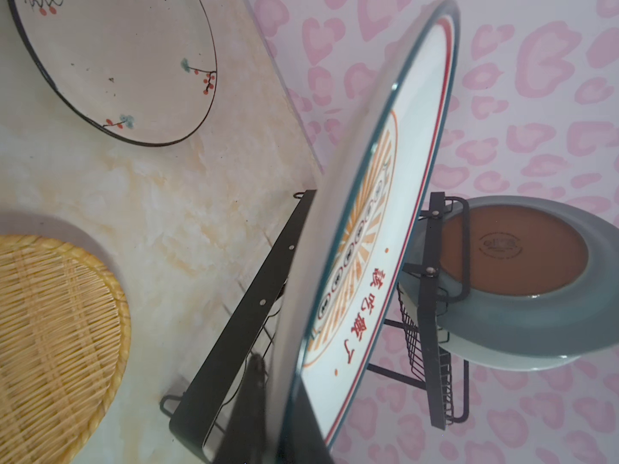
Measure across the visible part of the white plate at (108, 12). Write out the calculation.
Physical size ≈ 19.3 cm
Edges: (27, 48), (214, 48)
Apparent size = 214 - 27 = 187 px
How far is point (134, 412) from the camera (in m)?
0.293
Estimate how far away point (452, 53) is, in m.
0.147
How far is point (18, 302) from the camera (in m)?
0.210
